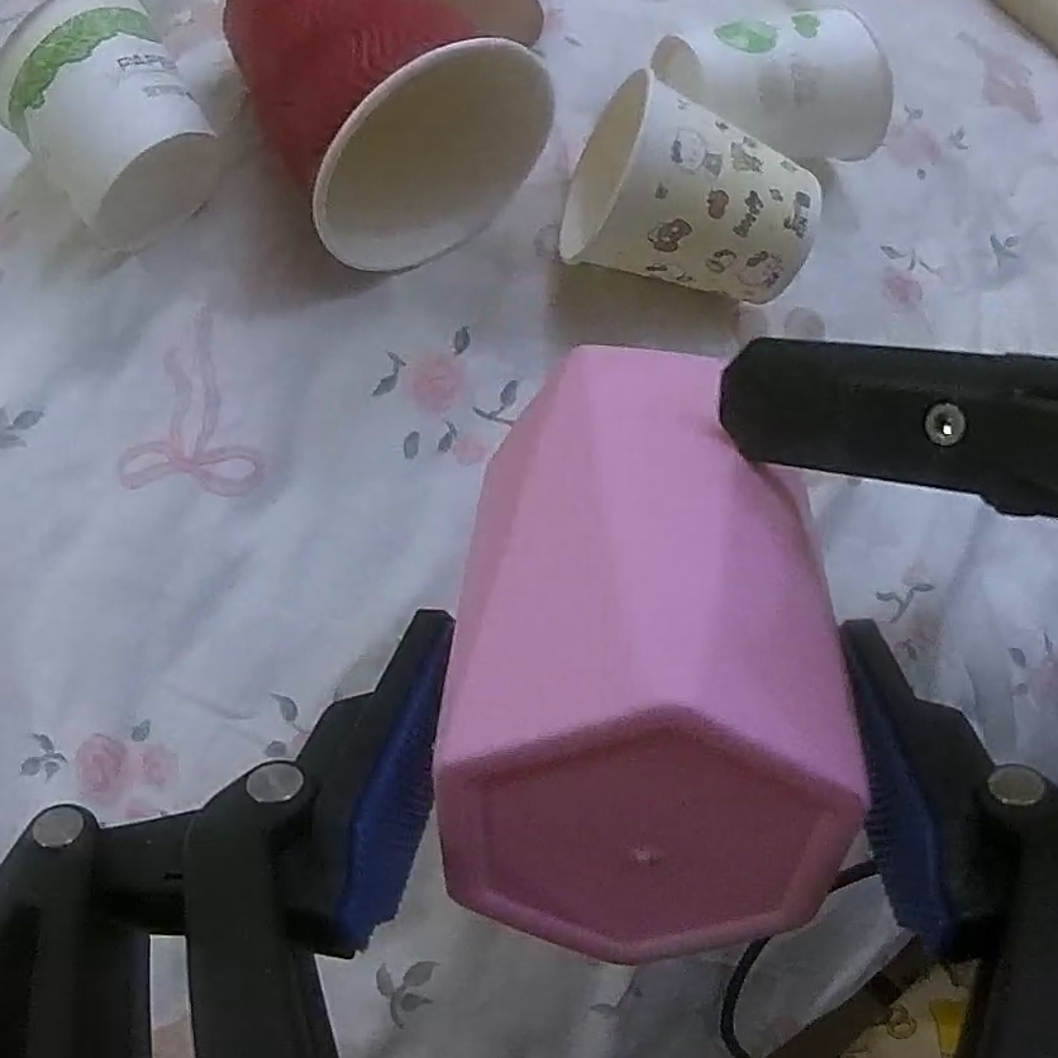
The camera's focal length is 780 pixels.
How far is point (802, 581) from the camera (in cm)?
10.5
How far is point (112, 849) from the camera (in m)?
0.063
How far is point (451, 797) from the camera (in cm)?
7.8
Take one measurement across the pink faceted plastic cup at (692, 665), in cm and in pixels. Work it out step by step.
Actual size ~ 4.9 cm
Edges: (458, 629), (848, 689)
Size in pixels = sqrt((848 - 458)**2 + (689 - 629)**2) = 395 px
